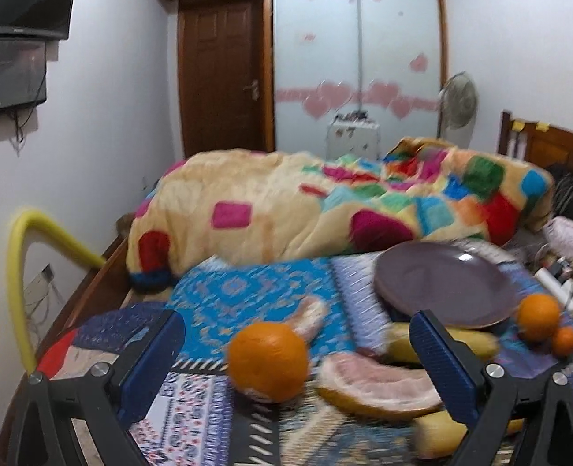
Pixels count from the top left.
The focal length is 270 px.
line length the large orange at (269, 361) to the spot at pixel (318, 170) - 34.6 inches.
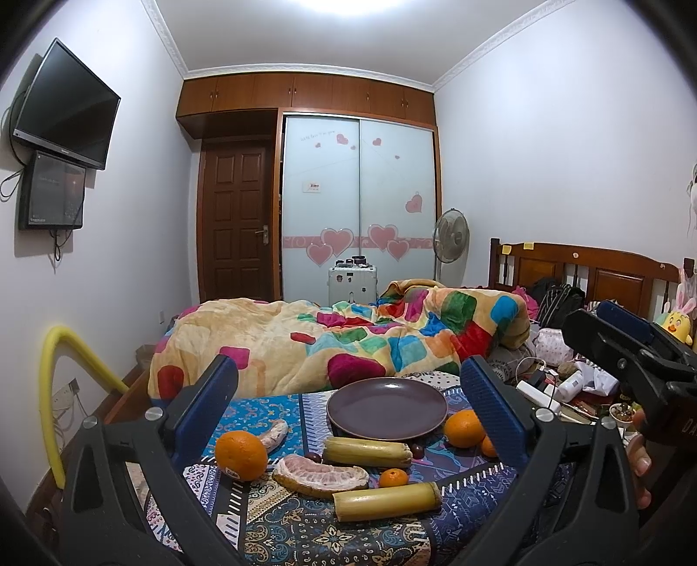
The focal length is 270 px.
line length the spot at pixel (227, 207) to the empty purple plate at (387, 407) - 108.5 inches.
